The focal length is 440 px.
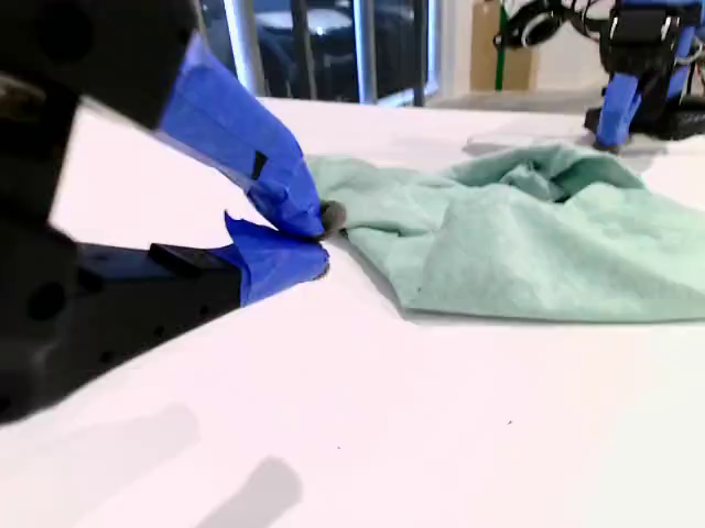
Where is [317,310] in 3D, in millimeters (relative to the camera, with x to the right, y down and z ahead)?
(-16, 18, 188)

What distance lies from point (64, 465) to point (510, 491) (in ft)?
0.432

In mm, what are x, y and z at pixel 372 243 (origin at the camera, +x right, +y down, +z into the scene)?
(8, -13, 210)

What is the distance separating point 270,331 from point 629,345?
5.34 inches

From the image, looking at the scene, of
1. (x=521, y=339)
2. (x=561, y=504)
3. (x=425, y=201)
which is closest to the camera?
(x=561, y=504)

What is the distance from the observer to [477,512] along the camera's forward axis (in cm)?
11.1

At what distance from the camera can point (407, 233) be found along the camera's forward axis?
214mm

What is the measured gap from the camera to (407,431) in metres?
0.133

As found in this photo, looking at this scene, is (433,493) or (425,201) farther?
(425,201)

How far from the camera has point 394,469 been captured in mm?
123

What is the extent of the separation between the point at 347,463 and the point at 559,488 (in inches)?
2.26

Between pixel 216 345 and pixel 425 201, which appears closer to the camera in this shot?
pixel 216 345

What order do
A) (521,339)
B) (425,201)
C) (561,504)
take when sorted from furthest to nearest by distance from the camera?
(425,201) > (521,339) > (561,504)

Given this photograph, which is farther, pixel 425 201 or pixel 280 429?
pixel 425 201

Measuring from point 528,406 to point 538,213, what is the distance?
90mm

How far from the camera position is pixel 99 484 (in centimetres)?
12.6

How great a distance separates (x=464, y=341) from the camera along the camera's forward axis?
0.542 feet

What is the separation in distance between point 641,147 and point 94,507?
366 millimetres

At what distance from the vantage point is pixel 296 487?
0.396 ft

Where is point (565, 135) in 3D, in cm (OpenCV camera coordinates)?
(17.8, -11.4, 36.5)

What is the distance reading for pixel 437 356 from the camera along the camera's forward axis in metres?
0.160

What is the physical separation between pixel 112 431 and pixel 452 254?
142 mm

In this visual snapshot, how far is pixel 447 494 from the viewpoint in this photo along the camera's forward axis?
11.5 centimetres
